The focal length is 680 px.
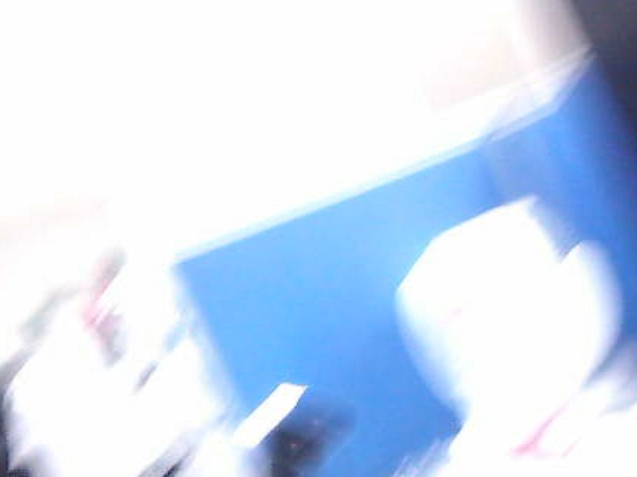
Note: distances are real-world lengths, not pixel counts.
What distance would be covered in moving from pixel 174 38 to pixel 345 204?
102.3cm

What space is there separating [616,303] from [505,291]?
279 millimetres

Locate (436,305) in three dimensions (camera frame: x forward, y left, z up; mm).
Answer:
(869, -152, -86)

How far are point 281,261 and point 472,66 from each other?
798mm

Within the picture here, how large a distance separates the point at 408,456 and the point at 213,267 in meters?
0.34

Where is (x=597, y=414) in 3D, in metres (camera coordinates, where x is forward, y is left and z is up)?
(0.760, -0.312, -0.197)

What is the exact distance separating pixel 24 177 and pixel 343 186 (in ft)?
4.04

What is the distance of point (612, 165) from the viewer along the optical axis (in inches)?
36.25

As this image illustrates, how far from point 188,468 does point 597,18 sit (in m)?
0.66

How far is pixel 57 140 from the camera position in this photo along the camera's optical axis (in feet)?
5.91

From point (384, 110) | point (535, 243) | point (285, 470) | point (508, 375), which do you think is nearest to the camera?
point (285, 470)

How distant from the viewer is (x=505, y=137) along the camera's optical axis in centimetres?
94.2

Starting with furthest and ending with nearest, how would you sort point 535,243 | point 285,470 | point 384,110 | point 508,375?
point 384,110 > point 535,243 > point 508,375 > point 285,470

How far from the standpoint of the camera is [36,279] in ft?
6.04

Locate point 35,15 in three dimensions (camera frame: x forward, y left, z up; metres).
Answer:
(1.747, 0.714, 0.561)

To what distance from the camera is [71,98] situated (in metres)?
1.77

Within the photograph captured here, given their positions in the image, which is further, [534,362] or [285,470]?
[534,362]

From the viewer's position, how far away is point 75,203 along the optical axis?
72.07 inches

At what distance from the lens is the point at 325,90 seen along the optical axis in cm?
158.4

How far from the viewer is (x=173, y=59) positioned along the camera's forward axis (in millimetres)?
1717

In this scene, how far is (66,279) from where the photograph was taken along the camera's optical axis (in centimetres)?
184.0

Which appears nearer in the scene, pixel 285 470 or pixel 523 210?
pixel 285 470
